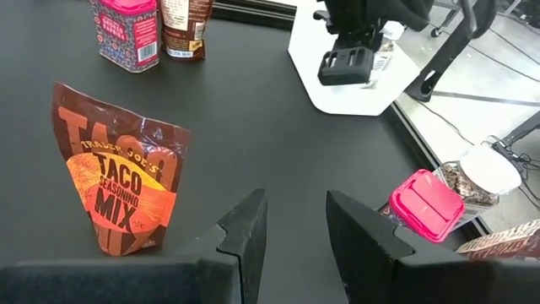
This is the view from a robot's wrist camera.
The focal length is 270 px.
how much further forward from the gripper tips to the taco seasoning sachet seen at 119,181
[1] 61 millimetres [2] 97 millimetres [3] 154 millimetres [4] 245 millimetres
1
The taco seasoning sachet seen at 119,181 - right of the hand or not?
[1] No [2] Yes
1
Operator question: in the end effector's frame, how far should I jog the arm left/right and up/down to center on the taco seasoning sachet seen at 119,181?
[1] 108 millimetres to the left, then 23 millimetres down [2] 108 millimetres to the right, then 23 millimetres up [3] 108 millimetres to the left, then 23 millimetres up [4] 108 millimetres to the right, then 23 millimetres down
1
